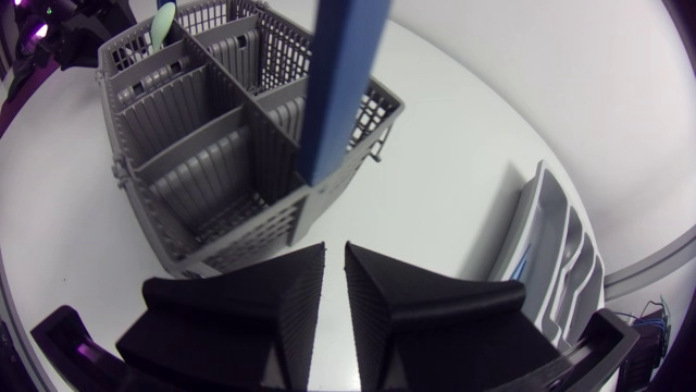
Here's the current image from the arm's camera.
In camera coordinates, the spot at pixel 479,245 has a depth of 251 mm.
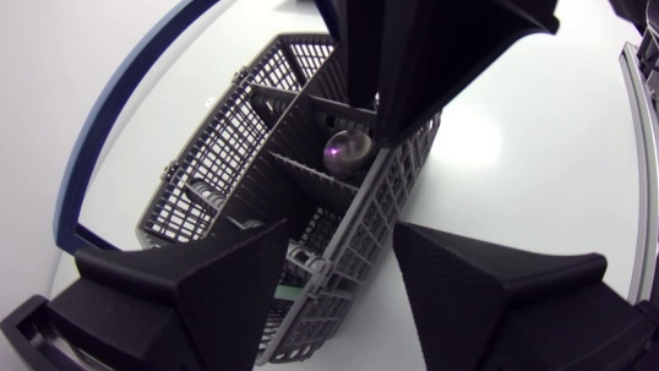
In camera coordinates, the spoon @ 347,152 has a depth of 139 mm.
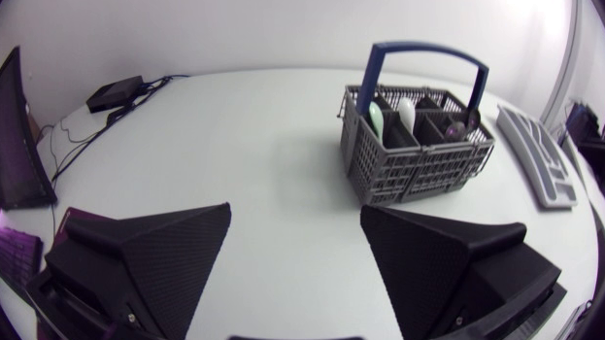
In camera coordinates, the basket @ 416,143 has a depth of 240 mm.
